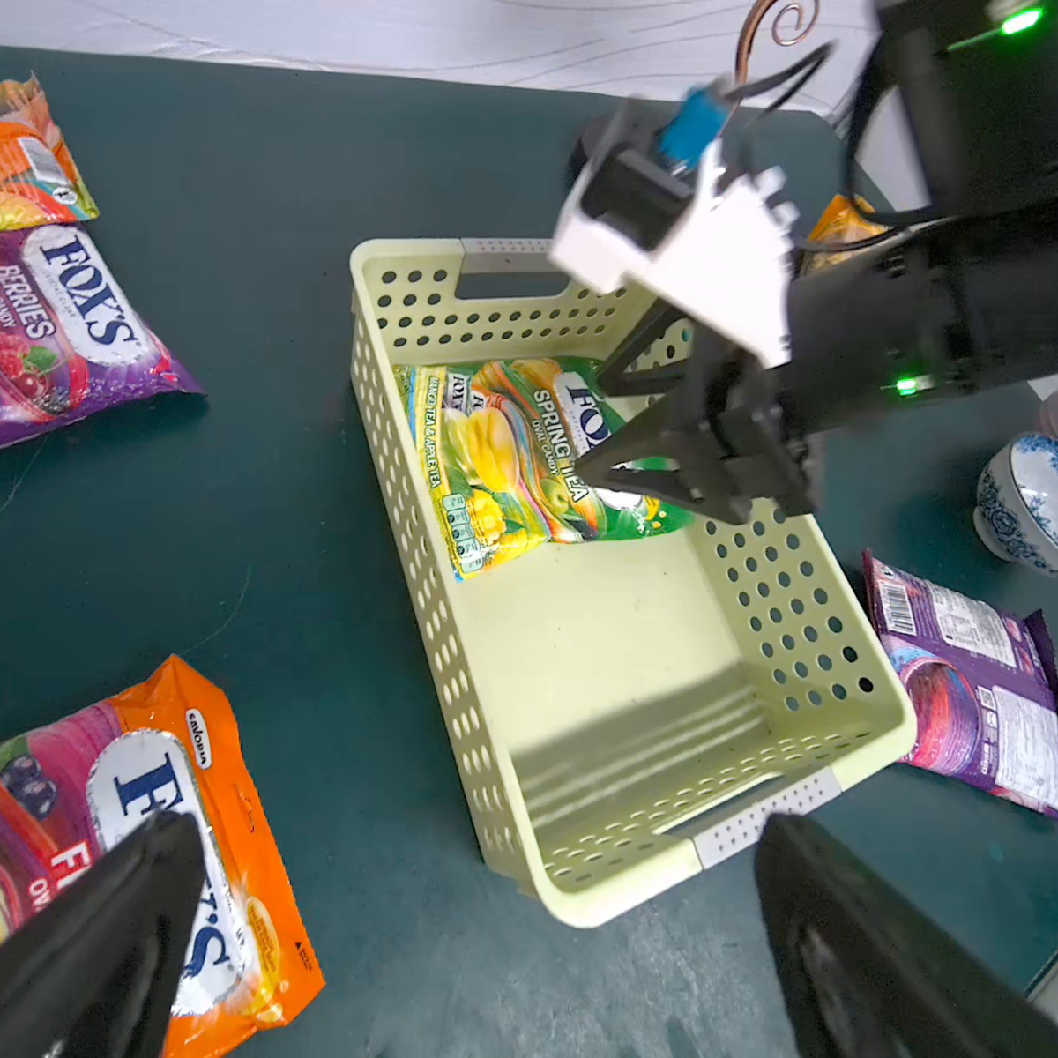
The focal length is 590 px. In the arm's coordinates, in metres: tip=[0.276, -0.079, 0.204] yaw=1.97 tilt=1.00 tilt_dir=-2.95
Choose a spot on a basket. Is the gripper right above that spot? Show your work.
Basket: at (668, 689)
Where the gripper would land: (343, 853)
Offset right in the picture ≈ 0.172 m
Offset up in the picture ≈ 0.076 m
Picture right, in the arm's axes = (cos(yaw), sin(yaw)) = (cos(1.97), sin(1.97)) = (-0.389, 0.921)
Picture up, in the arm's axes = (-sin(yaw), cos(yaw)) = (-0.921, -0.389)
Move = offset right * picture right + offset up * picture up = 0.172 * (-0.389, 0.921) + 0.076 * (-0.921, -0.389) = (-0.137, 0.129) m
Target = tip + move = (0.276, -0.079) + (-0.137, 0.129) = (0.139, 0.050) m
Distance to move = sqrt((-0.137)^2 + 0.129^2) = 0.188 m
Lined up (within 0.02 m)? 0.188 >= 0.02, so no
